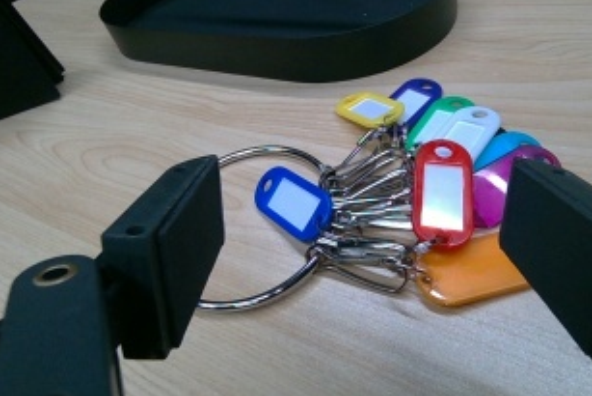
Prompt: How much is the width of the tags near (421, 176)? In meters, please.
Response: 0.021 meters

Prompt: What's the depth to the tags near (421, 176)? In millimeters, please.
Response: 155 millimeters

